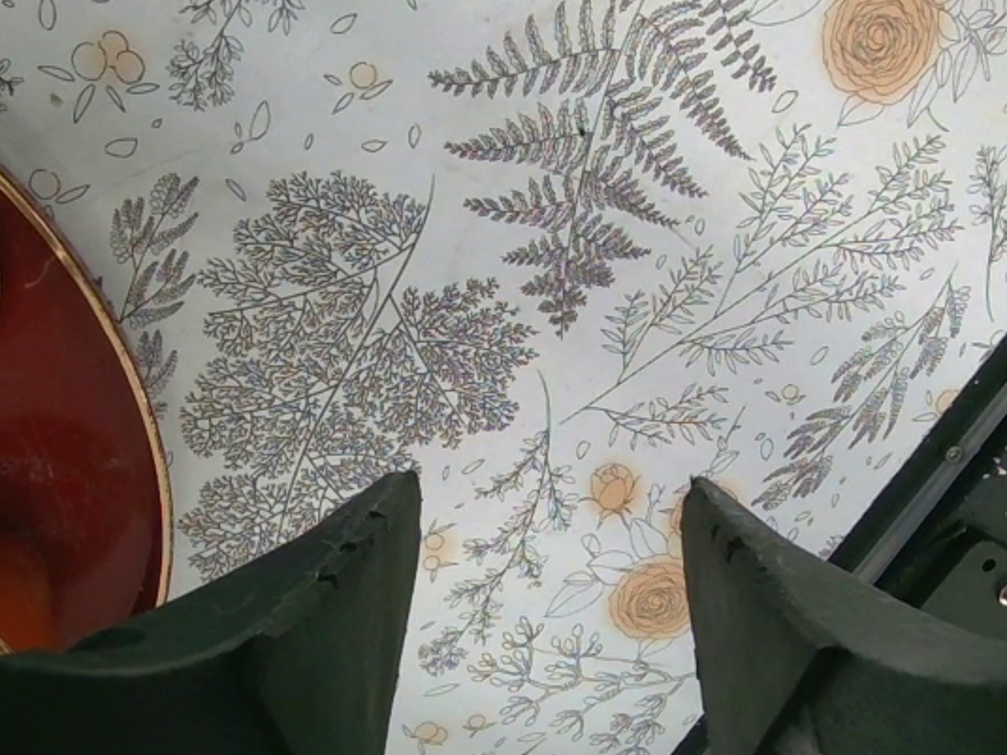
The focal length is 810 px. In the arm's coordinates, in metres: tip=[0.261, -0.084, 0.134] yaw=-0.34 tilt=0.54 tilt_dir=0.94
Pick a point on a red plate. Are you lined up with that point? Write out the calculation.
Red plate: at (40, 441)
Going straight down, the gripper lands at: (486, 318)
Offset right in the picture ≈ -0.141 m
Offset up in the picture ≈ -0.033 m
Picture right, in the arm's axes = (cos(yaw), sin(yaw)) = (cos(-0.34), sin(-0.34)) = (0.943, -0.333)
Picture up, in the arm's axes = (-sin(yaw), cos(yaw)) = (0.333, 0.943)
Move = offset right × picture right + offset up × picture up = -0.141 × (0.943, -0.333) + (-0.033) × (0.333, 0.943) = (-0.144, 0.016) m
Goal = tip + move = (0.261, -0.084) + (-0.144, 0.016) = (0.117, -0.068) m
Distance to move = √((-0.144)² + 0.016²) = 0.145 m
Lined up (within 0.02 m)? 0.145 ≥ 0.02, so no
